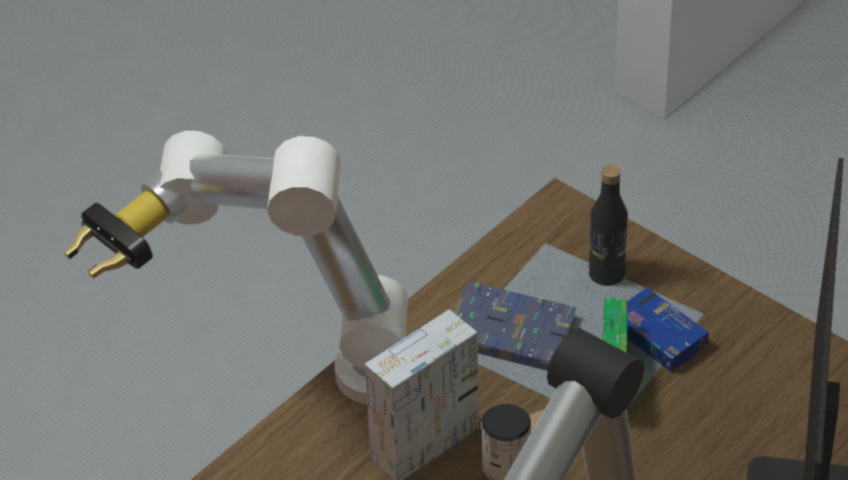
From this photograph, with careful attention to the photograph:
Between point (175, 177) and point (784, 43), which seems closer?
point (175, 177)

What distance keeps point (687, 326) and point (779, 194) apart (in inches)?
50.55

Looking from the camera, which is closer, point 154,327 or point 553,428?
point 553,428

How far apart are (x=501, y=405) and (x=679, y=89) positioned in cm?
175.6

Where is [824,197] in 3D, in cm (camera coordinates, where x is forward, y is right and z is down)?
(492.8, 84.8, -9.0)

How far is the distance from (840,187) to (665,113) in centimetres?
181.2

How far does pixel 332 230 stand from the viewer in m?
3.439

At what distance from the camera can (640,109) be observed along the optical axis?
202.53 inches

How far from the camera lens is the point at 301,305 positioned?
473.8 cm

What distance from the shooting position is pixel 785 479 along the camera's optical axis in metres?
3.520

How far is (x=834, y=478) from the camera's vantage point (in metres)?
3.519

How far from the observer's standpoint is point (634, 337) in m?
3.728

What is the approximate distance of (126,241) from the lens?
3.542m

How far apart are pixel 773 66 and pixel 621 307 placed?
1.713m

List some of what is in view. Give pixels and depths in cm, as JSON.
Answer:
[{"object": "book", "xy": [515, 324], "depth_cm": 374.7}, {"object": "box", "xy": [663, 330], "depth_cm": 371.5}]

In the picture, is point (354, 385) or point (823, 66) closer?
point (354, 385)

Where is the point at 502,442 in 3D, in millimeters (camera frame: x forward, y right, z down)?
(3466, 117, 302)

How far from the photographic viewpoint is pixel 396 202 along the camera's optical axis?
16.239 feet
